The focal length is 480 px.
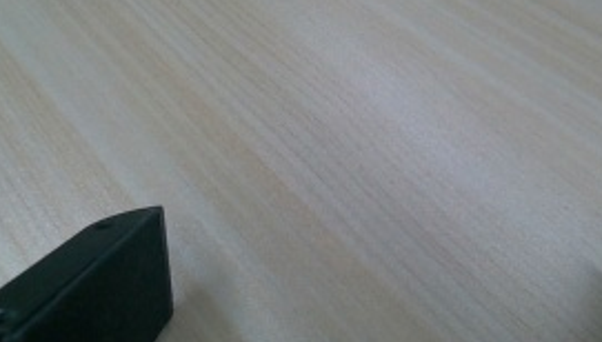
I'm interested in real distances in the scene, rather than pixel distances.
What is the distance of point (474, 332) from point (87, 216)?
0.09 m

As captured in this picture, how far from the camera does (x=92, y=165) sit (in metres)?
0.12

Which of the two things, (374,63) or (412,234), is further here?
(374,63)

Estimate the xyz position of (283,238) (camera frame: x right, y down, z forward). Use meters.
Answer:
(-0.003, 0.014, 0.103)

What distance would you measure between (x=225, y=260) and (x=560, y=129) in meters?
0.08

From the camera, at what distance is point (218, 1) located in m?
0.14

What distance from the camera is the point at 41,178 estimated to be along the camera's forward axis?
0.12 meters

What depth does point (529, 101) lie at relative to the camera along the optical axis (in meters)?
0.11

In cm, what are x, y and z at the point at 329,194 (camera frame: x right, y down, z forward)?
(0.7, 0.5, 10.7)

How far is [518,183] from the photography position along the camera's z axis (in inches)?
4.08

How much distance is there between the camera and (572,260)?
94 mm

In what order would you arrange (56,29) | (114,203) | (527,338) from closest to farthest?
(527,338)
(114,203)
(56,29)

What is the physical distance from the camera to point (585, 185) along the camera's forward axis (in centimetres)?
10.2

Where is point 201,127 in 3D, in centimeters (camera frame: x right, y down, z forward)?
(-2.3, -1.0, 12.0)

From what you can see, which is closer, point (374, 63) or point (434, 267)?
point (434, 267)

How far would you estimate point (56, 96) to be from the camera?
0.13 meters

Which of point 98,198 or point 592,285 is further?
point 98,198

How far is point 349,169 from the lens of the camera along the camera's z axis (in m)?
0.11

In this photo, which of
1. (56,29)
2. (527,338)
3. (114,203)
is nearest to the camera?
(527,338)

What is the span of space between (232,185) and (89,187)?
32 millimetres

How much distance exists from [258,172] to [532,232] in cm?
6.1

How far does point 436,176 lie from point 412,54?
0.121ft
